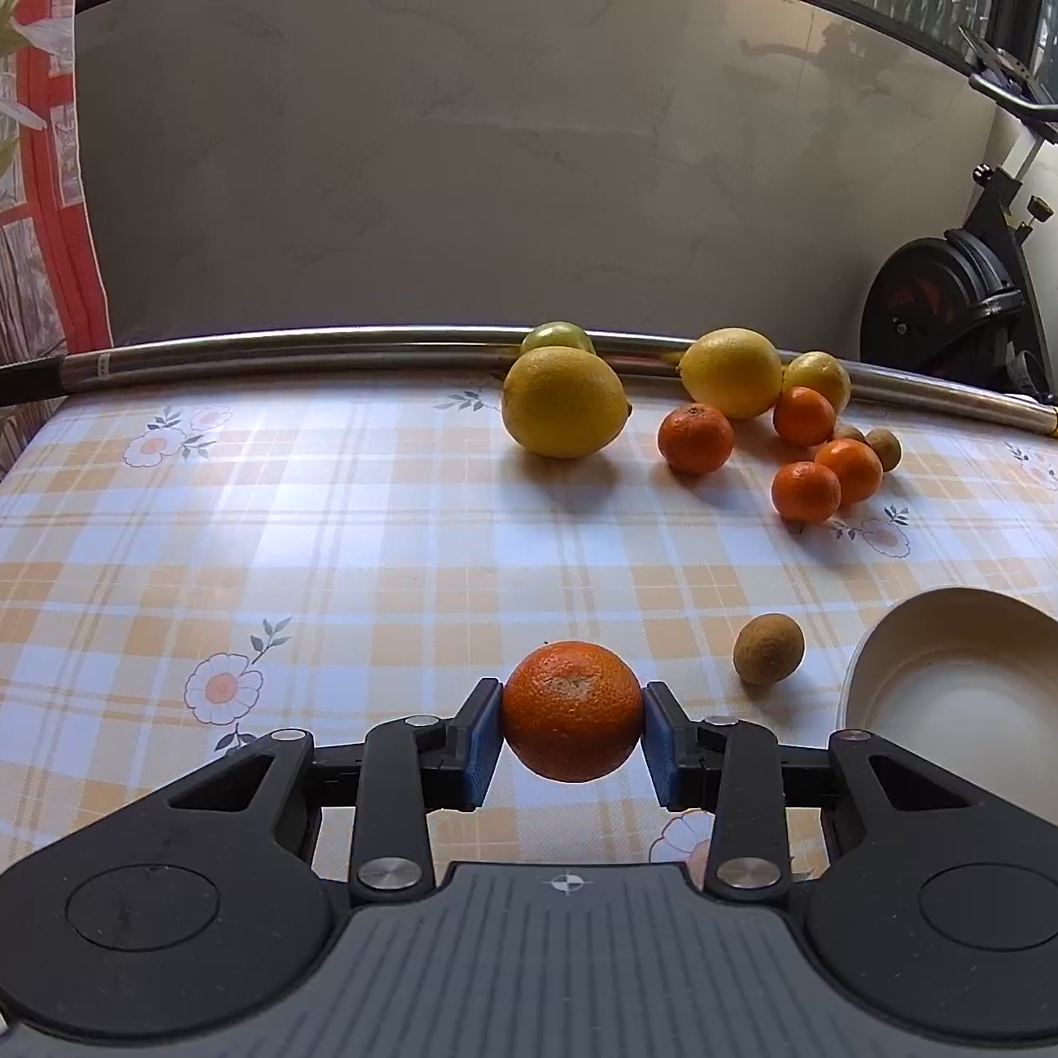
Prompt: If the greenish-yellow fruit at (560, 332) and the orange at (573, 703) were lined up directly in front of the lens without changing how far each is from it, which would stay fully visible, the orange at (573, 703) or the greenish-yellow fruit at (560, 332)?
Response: the orange

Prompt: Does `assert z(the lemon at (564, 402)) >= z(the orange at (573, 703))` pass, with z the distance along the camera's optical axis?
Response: yes

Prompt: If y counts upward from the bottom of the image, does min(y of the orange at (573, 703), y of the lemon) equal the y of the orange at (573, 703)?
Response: yes

